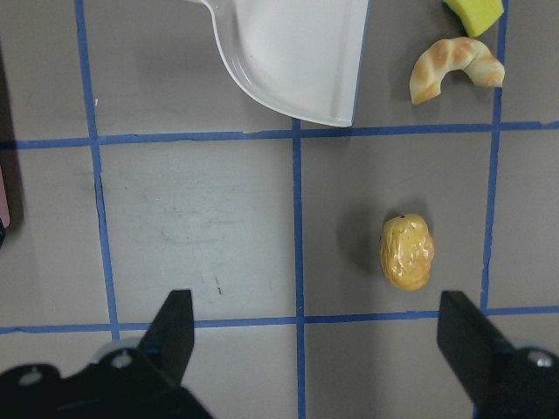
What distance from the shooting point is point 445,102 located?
491mm

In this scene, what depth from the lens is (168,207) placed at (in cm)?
49.6

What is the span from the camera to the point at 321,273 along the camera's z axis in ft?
1.66

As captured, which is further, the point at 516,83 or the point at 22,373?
the point at 516,83

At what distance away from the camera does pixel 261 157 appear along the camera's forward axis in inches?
19.30

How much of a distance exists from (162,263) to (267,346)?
0.17m

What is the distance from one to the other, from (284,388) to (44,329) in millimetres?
308

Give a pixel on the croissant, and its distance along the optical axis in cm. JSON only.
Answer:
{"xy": [453, 65], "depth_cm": 42.6}

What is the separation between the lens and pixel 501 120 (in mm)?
489

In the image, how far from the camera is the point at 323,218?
0.50 meters

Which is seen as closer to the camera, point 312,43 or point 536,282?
point 312,43

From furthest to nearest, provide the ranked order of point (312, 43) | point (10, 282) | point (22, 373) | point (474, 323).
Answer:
point (10, 282) → point (312, 43) → point (474, 323) → point (22, 373)

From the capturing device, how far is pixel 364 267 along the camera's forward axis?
0.51 metres

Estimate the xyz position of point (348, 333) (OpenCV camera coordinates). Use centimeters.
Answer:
(8.2, 15.8, 51.2)

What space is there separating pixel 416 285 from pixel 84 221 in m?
0.40

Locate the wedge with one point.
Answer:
(476, 13)

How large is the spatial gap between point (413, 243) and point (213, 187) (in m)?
0.24

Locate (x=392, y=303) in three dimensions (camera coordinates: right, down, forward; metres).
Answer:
(0.138, 0.120, 0.510)

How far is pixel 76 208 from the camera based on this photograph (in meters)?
0.49
